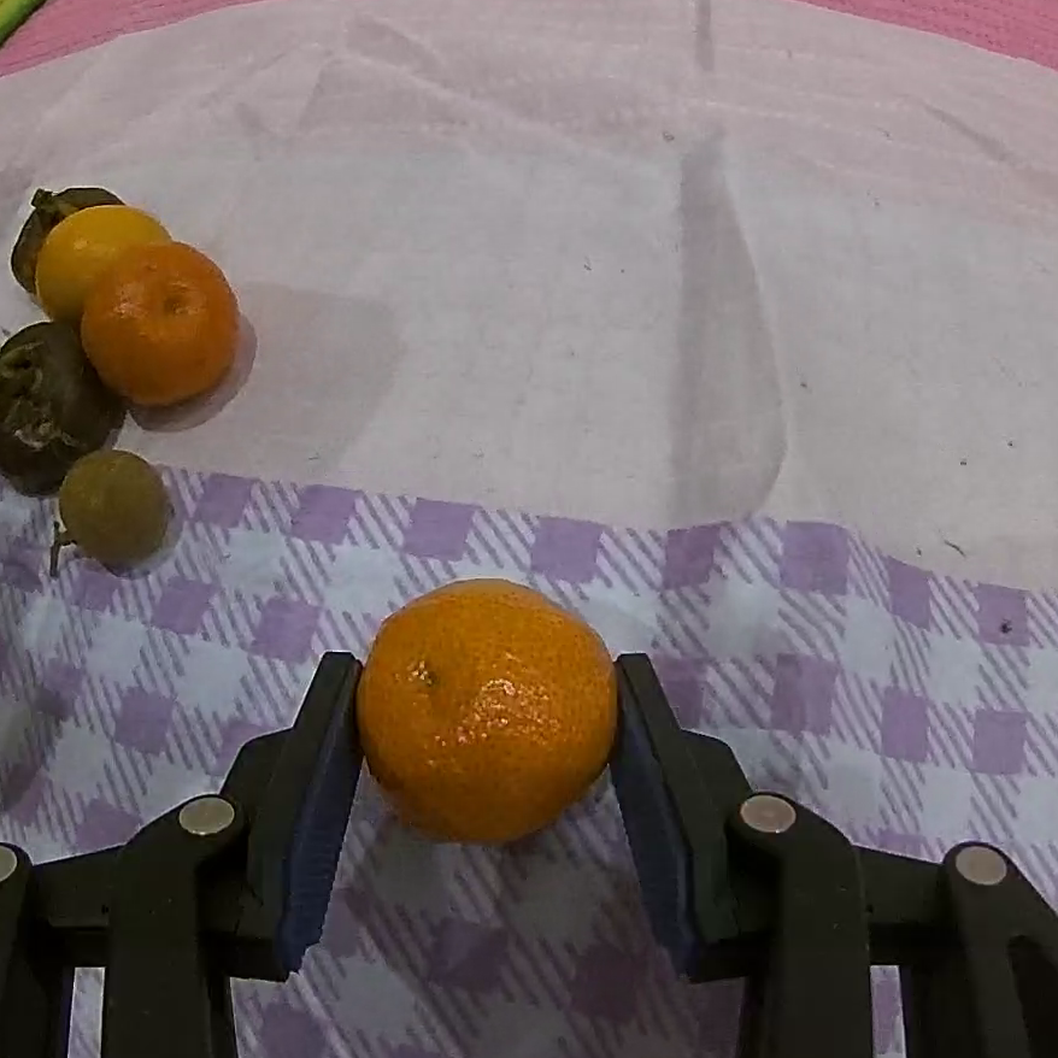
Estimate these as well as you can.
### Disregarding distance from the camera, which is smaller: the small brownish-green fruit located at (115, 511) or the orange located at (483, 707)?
The small brownish-green fruit

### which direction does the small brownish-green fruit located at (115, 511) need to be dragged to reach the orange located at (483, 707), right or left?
Right

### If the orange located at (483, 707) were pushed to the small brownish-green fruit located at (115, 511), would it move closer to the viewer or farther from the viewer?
Farther

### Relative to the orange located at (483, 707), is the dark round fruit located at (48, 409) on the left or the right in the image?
Left

